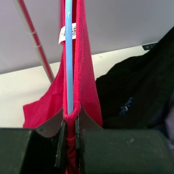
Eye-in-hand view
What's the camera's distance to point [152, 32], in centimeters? It's 66.1 cm away.
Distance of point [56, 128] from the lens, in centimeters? About 7.9 cm from the camera.
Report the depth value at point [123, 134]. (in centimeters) About 3.3 cm.
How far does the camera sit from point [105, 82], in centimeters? Roughly 53.4 cm.
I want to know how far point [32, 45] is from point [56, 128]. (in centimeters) My estimate is 57.9 cm.
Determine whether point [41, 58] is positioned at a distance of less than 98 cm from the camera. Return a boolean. true
